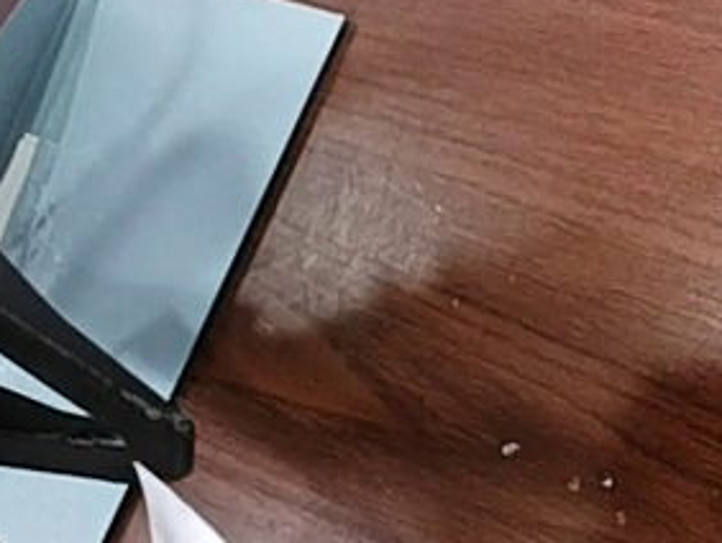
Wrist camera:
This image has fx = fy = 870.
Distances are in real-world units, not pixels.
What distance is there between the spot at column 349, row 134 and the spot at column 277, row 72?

2.9cm

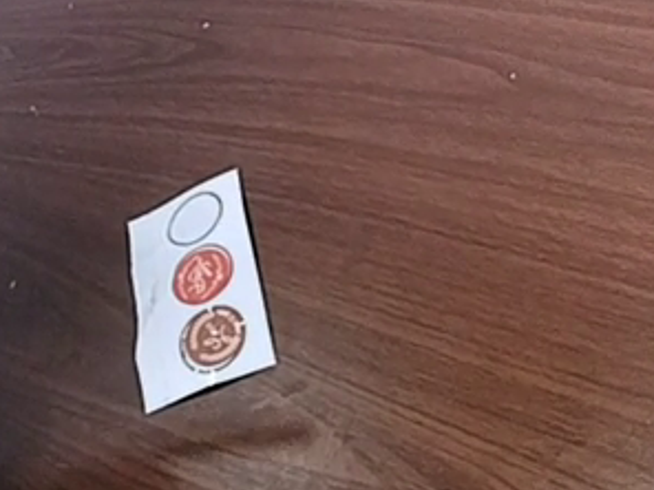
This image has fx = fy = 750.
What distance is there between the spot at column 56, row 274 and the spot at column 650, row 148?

30.9cm

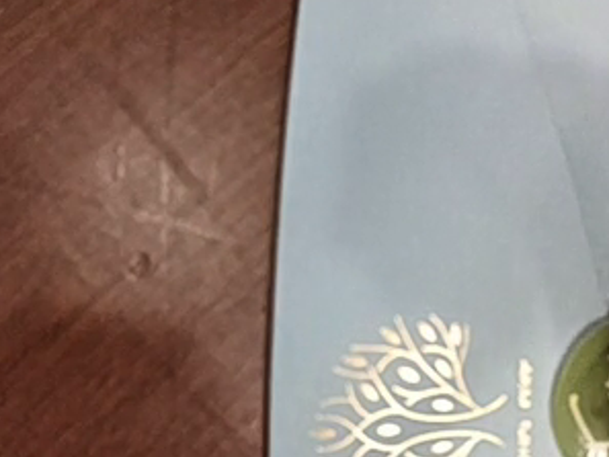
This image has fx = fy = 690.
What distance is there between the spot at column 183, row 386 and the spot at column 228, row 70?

4.4cm

